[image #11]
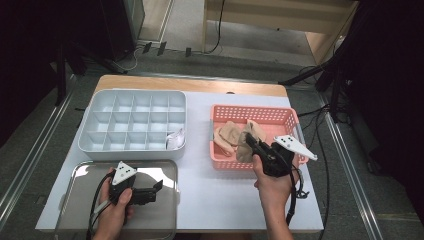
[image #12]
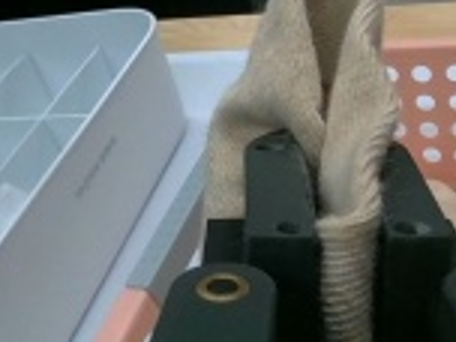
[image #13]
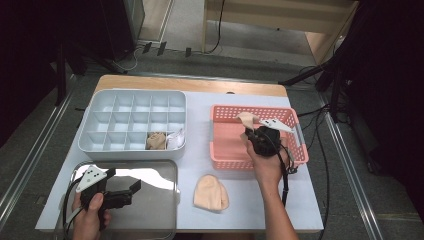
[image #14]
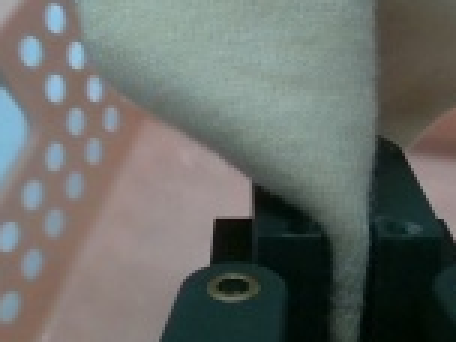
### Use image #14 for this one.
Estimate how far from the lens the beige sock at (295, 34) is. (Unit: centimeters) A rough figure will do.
8 cm

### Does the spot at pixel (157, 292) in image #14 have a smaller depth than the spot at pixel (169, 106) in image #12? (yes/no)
Yes

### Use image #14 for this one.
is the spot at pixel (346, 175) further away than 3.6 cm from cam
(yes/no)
Yes

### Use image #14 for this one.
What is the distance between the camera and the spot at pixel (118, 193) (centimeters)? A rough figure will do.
24 cm

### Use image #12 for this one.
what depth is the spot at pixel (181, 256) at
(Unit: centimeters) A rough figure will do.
24 cm

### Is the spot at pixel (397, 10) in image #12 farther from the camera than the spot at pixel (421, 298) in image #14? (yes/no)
Yes

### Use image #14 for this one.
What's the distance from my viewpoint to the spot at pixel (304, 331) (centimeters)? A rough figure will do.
8 cm

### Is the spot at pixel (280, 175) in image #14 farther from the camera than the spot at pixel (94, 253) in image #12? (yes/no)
No

